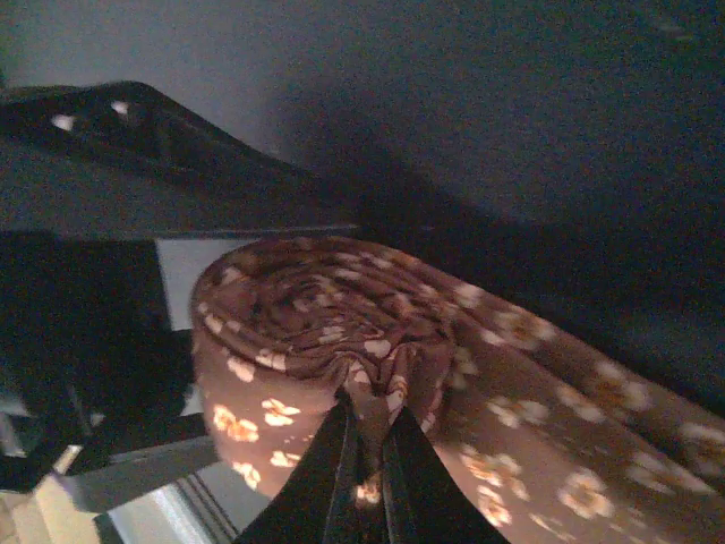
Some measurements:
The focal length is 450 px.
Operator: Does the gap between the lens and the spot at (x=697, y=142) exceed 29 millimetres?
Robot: Yes
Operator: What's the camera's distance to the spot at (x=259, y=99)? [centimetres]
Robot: Somewhere near 13.3 centimetres.
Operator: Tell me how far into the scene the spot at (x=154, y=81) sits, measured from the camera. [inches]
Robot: About 6.9 inches from the camera.
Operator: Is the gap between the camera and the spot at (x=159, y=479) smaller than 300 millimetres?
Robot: Yes
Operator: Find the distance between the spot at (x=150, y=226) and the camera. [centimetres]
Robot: About 9.1 centimetres.
